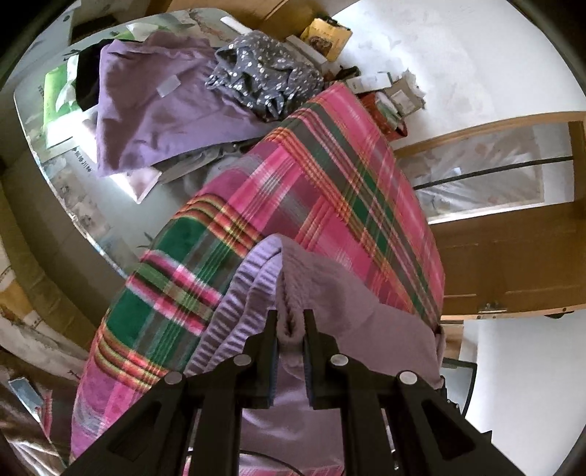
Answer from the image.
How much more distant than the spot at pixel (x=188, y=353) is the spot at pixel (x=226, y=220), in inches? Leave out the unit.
1.3
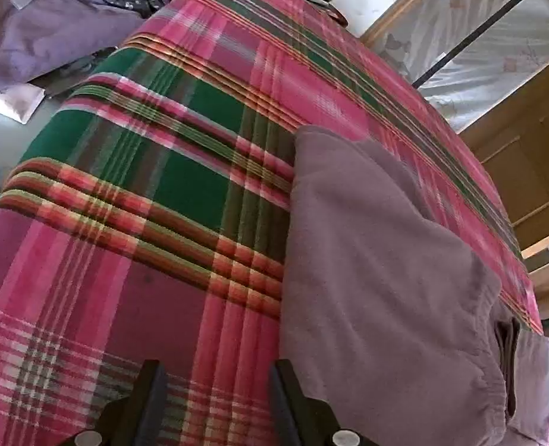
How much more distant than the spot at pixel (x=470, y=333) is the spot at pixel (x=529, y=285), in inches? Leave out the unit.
13.9
